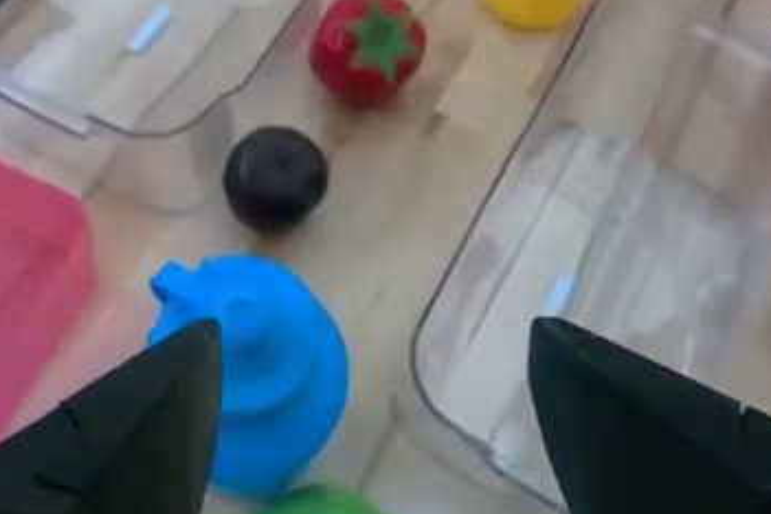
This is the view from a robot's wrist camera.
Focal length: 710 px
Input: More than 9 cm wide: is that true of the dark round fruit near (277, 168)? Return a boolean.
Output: False
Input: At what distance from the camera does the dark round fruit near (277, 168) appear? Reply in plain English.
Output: About 36.8 cm from the camera.
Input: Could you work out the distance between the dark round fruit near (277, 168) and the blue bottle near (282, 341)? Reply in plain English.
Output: approx 18.3 cm
